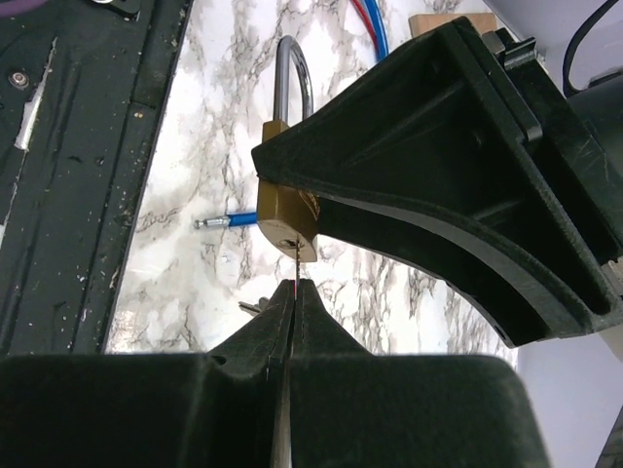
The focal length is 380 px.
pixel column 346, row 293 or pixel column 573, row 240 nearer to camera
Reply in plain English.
Of the two, pixel column 346, row 293 and pixel column 573, row 240, the one nearest the camera is pixel column 573, row 240.

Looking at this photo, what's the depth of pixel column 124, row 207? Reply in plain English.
In this image, the depth of pixel column 124, row 207 is roughly 32.6 centimetres.

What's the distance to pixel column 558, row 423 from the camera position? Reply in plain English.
The picture puts pixel column 558, row 423 at a depth of 66.9 centimetres.

